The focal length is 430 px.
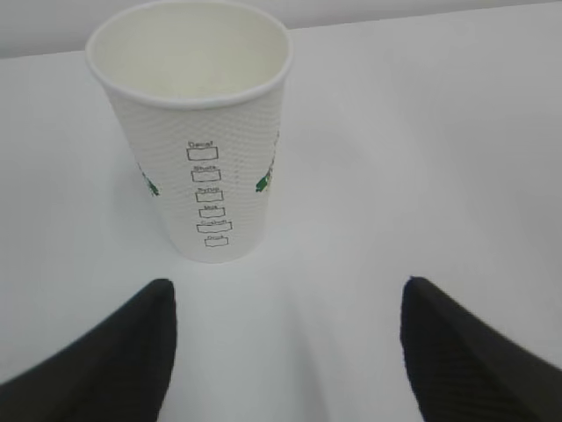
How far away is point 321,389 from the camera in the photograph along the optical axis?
0.198m

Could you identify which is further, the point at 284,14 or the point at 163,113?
the point at 284,14

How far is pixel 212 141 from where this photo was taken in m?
0.169

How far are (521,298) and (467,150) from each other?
12.4cm

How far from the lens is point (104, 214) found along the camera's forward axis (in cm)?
27.1

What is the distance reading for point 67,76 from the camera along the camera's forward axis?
38.3cm

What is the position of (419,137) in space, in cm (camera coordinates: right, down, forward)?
(10.6, -4.5, 33.2)

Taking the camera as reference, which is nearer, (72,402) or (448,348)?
(72,402)

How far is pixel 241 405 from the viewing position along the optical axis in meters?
0.193

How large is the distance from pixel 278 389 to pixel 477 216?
6.51 inches

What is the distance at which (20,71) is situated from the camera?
386mm

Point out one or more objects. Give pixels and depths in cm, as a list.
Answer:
- paper cup (197, 131): 16.4 cm

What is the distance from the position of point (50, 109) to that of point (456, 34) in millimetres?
393

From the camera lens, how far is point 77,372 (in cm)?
7.3

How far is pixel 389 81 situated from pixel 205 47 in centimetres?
21.6

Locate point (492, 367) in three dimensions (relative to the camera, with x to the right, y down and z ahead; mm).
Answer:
(36, 29, 74)

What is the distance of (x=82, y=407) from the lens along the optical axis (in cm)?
6.9

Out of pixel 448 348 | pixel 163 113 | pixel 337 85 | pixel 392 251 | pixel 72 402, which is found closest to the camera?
pixel 72 402
